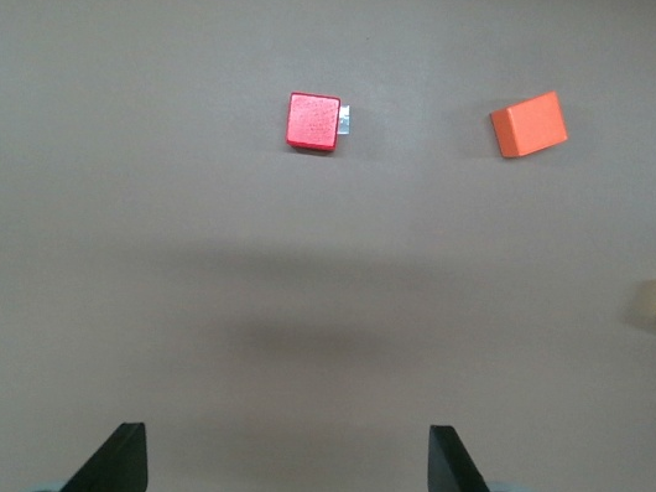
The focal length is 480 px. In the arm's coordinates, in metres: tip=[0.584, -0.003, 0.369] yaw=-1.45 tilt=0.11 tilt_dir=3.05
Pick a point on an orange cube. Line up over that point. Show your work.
Orange cube: at (529, 125)
Spot straight below the gripper: (318, 243)
Offset right in the image ≈ 0.209 m
Offset up in the image ≈ 0.121 m
Image right, in the arm's axes = (cos(yaw), sin(yaw)) = (cos(-1.45), sin(-1.45)) = (0.121, -0.993)
Image up, in the arm's axes = (-sin(yaw), cos(yaw)) = (0.993, 0.121)
Move = offset right × image right + offset up × image up = 0.209 × (0.121, -0.993) + 0.121 × (0.993, 0.121) = (0.145, -0.193) m
New position = tip + move = (0.584, -0.003) + (0.145, -0.193) = (0.729, -0.196) m
Length of the move = √(0.145² + (-0.193)²) = 0.241 m
Lined up to begin with (within 0.02 m)? 0.241 ≥ 0.02, so no
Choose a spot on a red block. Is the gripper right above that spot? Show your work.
Red block: at (313, 113)
Spot straight below the gripper: (318, 243)
Offset right in the image ≈ -0.001 m
Offset up in the image ≈ 0.136 m
Image right, in the arm's axes = (cos(yaw), sin(yaw)) = (cos(-1.45), sin(-1.45)) = (0.121, -0.993)
Image up, in the arm's axes = (-sin(yaw), cos(yaw)) = (0.993, 0.121)
Move = offset right × image right + offset up × image up = -0.001 × (0.121, -0.993) + 0.136 × (0.993, 0.121) = (0.135, 0.017) m
New position = tip + move = (0.584, -0.003) + (0.135, 0.017) = (0.719, 0.014) m
Length of the move = √(0.135² + 0.017²) = 0.136 m
Lined up (within 0.02 m)? 0.136 ≥ 0.02, so no
